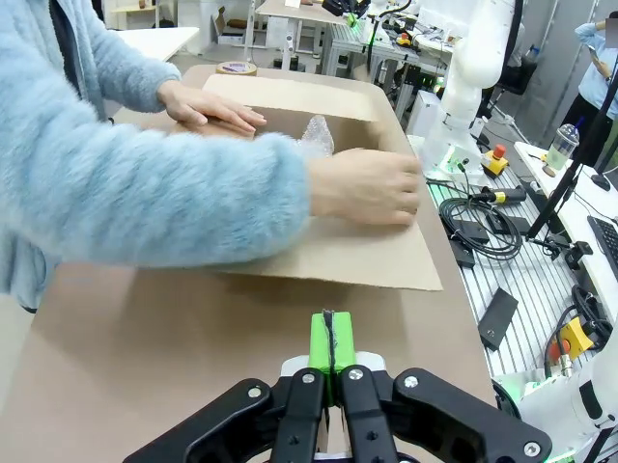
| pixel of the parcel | column 317, row 135 |
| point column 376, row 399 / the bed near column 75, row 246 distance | not in frame |
